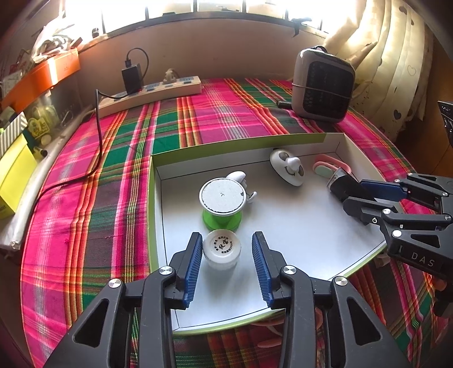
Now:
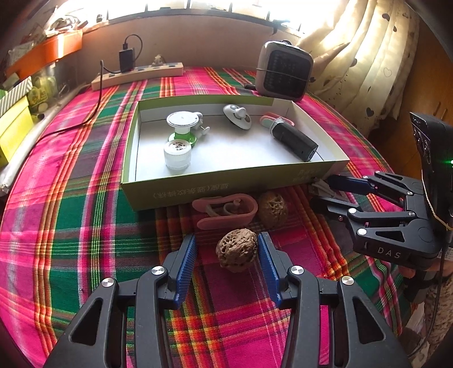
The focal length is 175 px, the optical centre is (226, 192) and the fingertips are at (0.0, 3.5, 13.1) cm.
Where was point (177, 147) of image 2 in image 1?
[222, 246]
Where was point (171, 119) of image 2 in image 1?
[207, 198]
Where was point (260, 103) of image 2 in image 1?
[310, 141]
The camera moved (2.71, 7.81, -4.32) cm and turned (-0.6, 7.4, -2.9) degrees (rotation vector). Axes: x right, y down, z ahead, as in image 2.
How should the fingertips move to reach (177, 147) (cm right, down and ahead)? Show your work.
In image 1: (222, 246)
Lens distortion: small
With the camera's turn undone = (222, 246) rotated by (0.6, -7.4, 2.9) degrees = (197, 244)
Parallax in y = 244 - 147 = 97 px
Pixels from centre = 244 - 192 = 52 px
Depth = (focal length * move down - pixels from centre * move ahead) / parallax = (175 * 7.81 - 52 * (-4.32)) / 97 = (1366.75 - (-224.64)) / 97 = 1591.39 / 97 = 16.4 cm
Right of the camera ~ -4.8 cm
Down from the camera ~ -4.5 cm
From the fingertips = (right, down, depth) - fingertips = (-4.8, -4.5, 16.4) - (0.0, 3.5, 13.1) = (-4.8, -8.0, 3.3) cm
Between the fingers? no
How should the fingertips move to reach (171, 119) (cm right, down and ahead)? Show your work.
In image 1: (207, 198)
Lens distortion: too large to triangulate
Depth by eye ~ 16.3 cm
Right of the camera ~ -5.6 cm
Down from the camera ~ -7.5 cm
From the fingertips = (right, down, depth) - fingertips = (-5.6, -7.5, 16.3) - (0.0, 3.5, 13.1) = (-5.6, -11.0, 3.2) cm
Between the fingers? no
